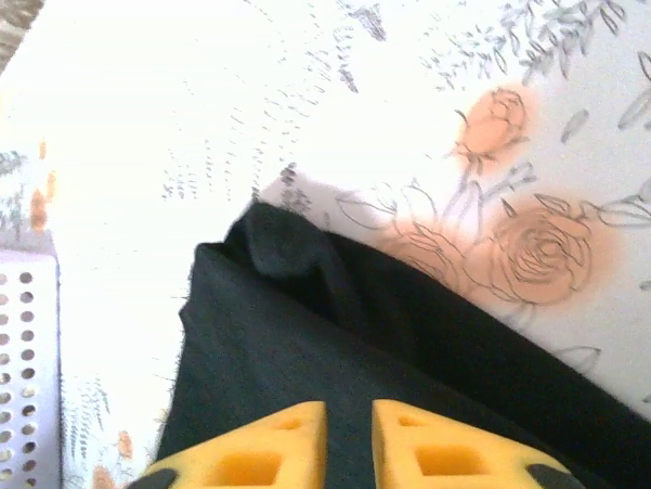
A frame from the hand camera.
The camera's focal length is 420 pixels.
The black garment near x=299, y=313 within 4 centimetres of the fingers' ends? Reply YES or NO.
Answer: NO
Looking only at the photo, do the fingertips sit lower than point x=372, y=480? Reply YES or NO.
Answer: NO
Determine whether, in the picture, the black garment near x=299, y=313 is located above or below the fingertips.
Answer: above
